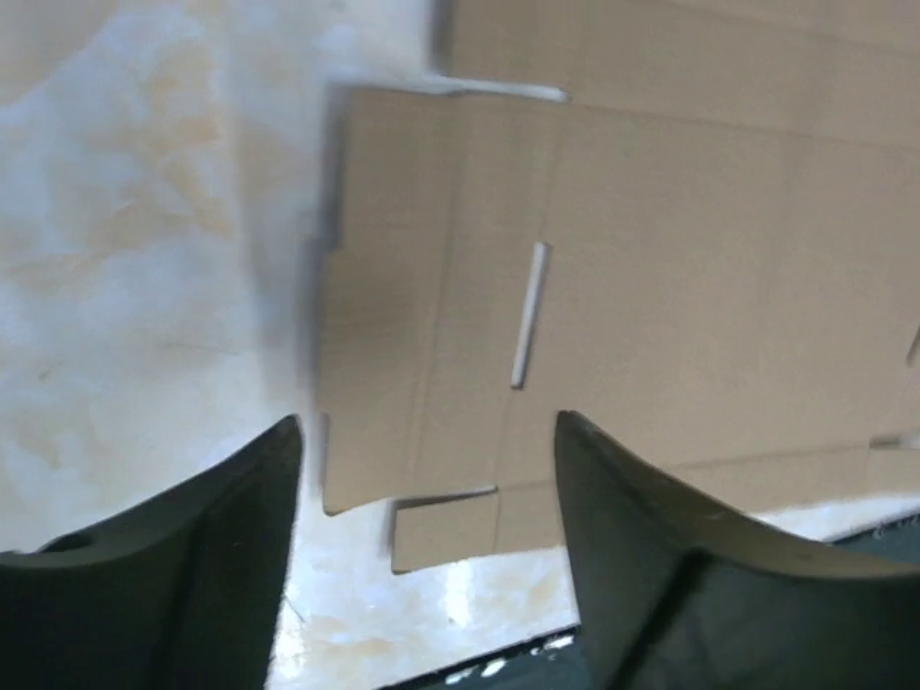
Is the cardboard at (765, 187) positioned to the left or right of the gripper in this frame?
I'd say right.
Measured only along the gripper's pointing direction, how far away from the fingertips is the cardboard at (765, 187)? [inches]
3.7 in ahead.
